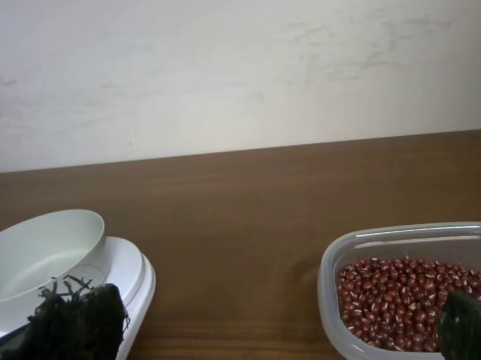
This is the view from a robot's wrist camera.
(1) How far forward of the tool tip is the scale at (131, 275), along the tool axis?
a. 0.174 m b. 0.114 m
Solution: a.
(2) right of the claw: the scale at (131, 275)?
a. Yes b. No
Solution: b.
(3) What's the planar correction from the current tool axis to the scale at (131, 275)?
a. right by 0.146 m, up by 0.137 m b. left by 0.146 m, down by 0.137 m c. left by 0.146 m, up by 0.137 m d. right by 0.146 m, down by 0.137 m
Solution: b.
